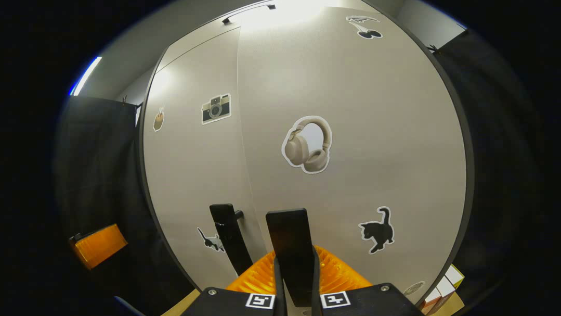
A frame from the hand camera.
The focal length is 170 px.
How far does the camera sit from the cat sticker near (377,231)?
The depth is 13.2 cm.
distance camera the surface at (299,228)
About 11.7 cm from the camera.
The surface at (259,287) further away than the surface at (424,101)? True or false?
false
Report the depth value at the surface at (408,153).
That's 12.3 cm.
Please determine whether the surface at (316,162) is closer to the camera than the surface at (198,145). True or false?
true
